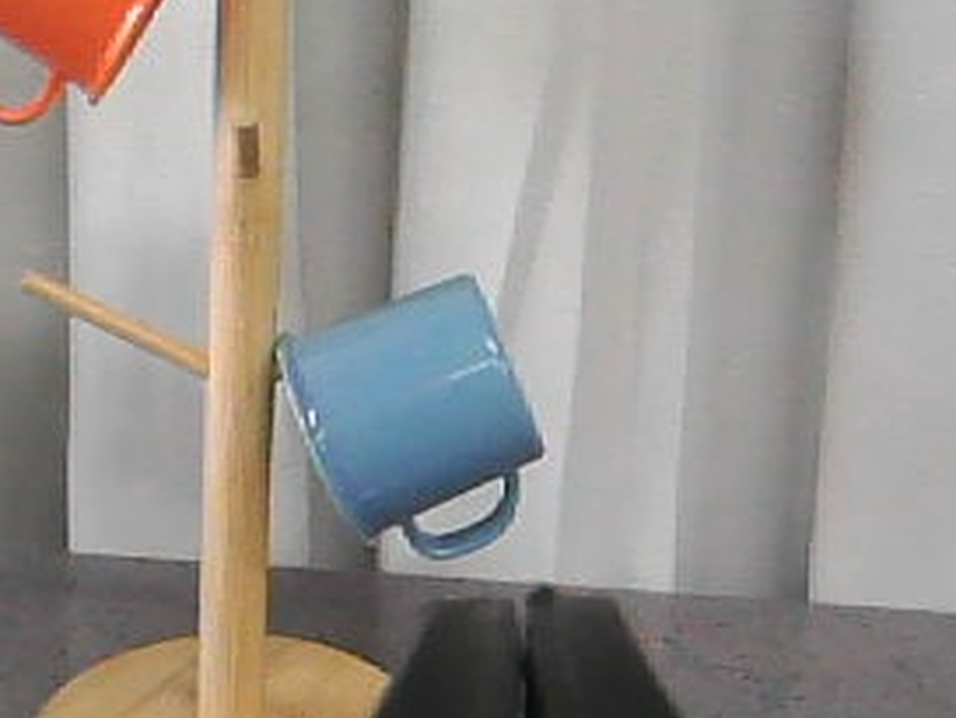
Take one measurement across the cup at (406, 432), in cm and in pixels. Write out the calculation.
Actual size ≈ 6.9 cm
Edges: (316, 468), (520, 387)
Apparent size = √((520 − 316)² + (468 − 387)²) = 219 px
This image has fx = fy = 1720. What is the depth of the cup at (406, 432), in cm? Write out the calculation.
Distance = focal length × actual size / apparent size = 1720 × 6.9 / 219 = 54.2 cm
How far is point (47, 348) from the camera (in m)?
0.74
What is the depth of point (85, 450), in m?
0.73
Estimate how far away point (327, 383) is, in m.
0.53
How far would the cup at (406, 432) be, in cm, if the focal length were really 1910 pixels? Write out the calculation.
Distance = focal length × actual size / apparent size = 1910 × 6.9 / 219 = 60.2 cm
